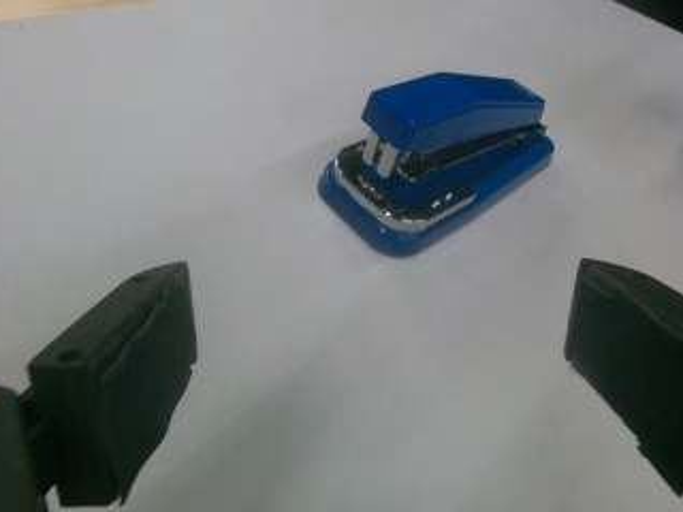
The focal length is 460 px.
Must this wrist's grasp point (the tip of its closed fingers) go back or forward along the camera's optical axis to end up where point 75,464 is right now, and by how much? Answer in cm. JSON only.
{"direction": "back", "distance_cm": 4.9}

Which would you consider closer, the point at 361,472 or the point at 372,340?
the point at 361,472

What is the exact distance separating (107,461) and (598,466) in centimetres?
15.2

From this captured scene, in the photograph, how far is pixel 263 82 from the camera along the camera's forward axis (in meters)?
0.260

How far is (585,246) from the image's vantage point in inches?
8.72

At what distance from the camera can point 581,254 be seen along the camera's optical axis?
0.711 feet

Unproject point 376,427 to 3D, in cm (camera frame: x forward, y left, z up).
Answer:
(14.7, -1.1, -5.5)

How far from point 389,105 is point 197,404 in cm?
12.0

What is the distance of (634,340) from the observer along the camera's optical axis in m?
0.076

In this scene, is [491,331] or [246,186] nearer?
[491,331]

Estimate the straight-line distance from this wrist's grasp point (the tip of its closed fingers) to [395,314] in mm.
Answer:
65

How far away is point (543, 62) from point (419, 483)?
0.325m

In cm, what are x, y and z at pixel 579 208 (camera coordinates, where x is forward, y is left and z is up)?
(23.9, -12.2, 2.5)

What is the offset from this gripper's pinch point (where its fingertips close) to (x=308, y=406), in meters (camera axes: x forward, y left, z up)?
(0.034, 0.019, -0.040)

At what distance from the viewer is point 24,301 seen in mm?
152

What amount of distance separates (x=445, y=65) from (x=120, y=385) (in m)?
0.306

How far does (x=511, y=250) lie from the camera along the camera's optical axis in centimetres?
21.0

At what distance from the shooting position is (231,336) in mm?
158

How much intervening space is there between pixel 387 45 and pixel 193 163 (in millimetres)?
179

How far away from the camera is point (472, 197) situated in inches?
8.13

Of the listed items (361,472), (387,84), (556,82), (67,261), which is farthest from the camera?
(556,82)

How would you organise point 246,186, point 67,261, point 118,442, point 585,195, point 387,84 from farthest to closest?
1. point 387,84
2. point 585,195
3. point 246,186
4. point 67,261
5. point 118,442

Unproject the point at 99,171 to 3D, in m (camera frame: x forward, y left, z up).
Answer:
(0.195, 0.103, 0.036)

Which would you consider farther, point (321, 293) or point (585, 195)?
point (585, 195)

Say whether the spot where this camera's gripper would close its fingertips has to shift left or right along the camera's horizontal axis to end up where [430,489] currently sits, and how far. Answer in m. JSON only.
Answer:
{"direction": "right", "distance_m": 0.018}

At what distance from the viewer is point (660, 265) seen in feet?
0.732

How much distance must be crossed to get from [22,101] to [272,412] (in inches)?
7.47
